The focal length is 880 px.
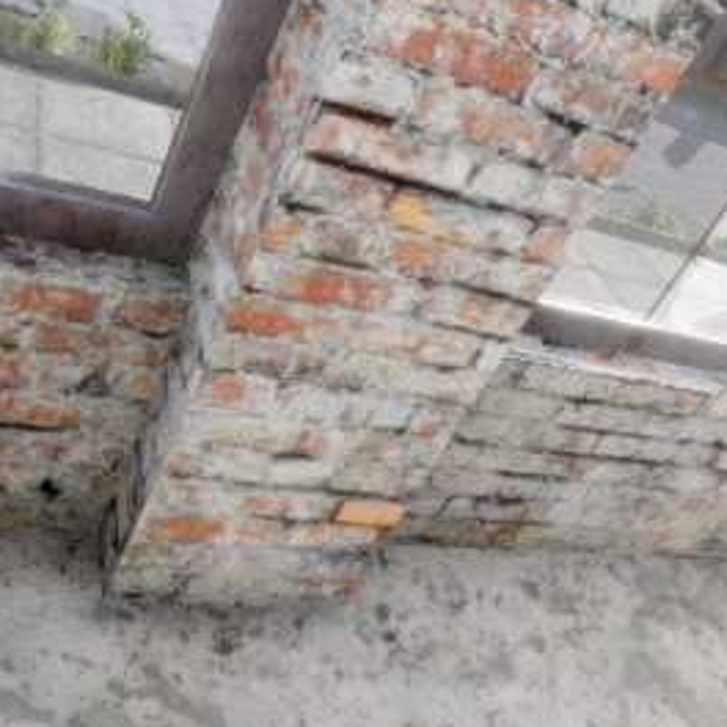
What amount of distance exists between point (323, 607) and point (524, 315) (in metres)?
0.95

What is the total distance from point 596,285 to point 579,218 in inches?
257

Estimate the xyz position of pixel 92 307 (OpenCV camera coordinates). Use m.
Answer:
(-0.52, -0.12, 1.72)

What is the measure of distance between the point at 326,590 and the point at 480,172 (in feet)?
3.87

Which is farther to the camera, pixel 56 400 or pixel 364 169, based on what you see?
pixel 56 400

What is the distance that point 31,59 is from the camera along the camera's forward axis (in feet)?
21.2

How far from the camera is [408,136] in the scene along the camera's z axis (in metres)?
1.42

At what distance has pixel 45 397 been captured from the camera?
1.85 meters

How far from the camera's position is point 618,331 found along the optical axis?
237 cm

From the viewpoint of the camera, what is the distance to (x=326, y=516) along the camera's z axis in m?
2.03

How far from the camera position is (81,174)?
5683 mm

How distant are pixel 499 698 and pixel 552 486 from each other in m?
0.59

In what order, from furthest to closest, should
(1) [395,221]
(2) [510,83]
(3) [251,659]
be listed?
(3) [251,659]
(1) [395,221]
(2) [510,83]

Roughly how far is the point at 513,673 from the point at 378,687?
41cm

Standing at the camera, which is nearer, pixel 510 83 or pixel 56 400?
pixel 510 83

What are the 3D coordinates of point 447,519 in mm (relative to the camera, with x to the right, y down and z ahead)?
(240, 426, 2526)

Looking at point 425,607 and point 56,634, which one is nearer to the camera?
point 56,634

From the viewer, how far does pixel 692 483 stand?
9.07 feet

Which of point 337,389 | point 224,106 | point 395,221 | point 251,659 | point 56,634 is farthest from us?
point 251,659

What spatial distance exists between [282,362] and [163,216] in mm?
391

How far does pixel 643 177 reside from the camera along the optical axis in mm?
11573

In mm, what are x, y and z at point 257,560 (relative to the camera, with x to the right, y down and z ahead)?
(-238, 438, 2070)

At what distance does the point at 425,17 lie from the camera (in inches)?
50.6
